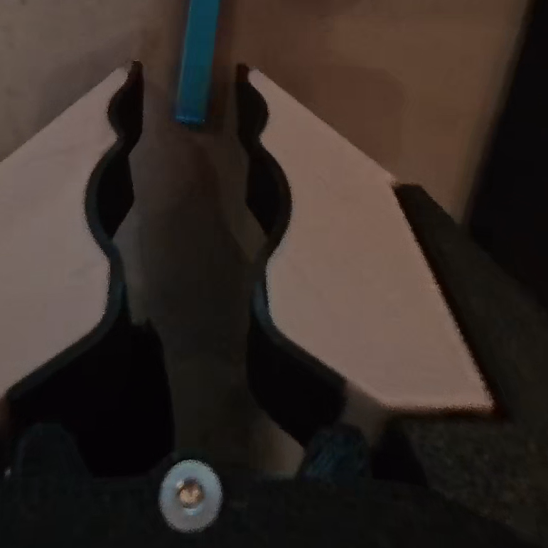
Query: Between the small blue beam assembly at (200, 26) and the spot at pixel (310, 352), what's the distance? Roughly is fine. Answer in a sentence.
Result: The Euclidean distance from the small blue beam assembly at (200, 26) to the spot at pixel (310, 352) measures 103 mm.
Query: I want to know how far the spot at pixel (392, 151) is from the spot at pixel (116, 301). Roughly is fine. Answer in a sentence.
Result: The spot at pixel (392, 151) and the spot at pixel (116, 301) are 105 mm apart.
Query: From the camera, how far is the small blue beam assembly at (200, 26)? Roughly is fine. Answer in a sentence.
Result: In camera coordinates, the small blue beam assembly at (200, 26) has a depth of 141 mm.
